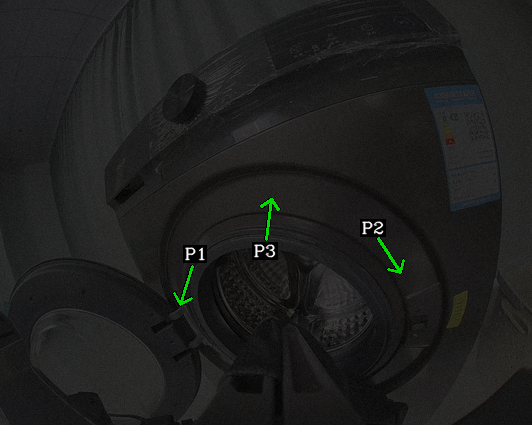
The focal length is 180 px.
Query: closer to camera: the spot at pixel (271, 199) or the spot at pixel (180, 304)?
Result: spot at pixel (271, 199)
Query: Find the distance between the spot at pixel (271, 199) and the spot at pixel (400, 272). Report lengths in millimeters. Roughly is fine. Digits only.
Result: 161
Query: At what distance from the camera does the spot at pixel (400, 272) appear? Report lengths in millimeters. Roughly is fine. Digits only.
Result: 153
